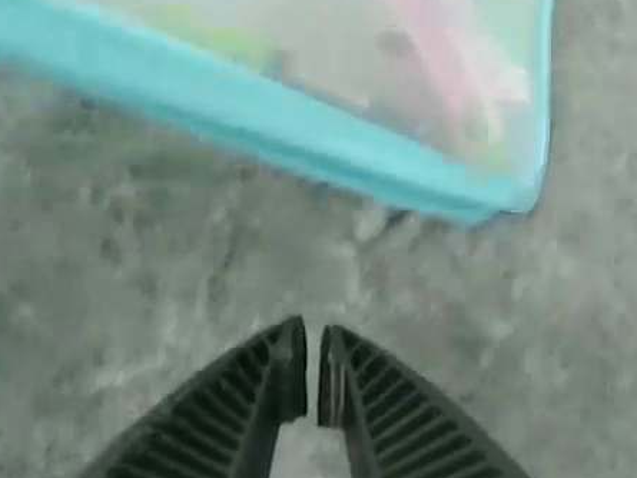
How far apart, point to point, are pixel (485, 116) and the stationery near (430, 26)?
A) 6 cm B) 4 cm
Answer:
B
Need depth of pixel (576, 221) from the camera.
A) 84 cm B) 24 cm C) 45 cm
Answer:
B
How far back from the lens is the stationery near (430, 26)?
A) 24 cm B) 41 cm C) 69 cm D) 118 cm
Answer:
A
How far is pixel (596, 63) from where the picture was taken?
A) 25 cm B) 13 cm C) 47 cm
Answer:
A
From this vantage point, how far off is pixel (485, 116)?
A) 15 cm B) 24 cm C) 10 cm
Answer:
B
Report the point-to-point distance between pixel (576, 470) and pixel (576, 221).
A) 18 cm B) 9 cm
Answer:
B
distance from camera to pixel (470, 238)?
A) 23 cm B) 58 cm C) 36 cm D) 14 cm
Answer:
A
Pixel (118, 308) — depth?
A) 45 cm B) 21 cm C) 205 cm D) 96 cm
Answer:
B
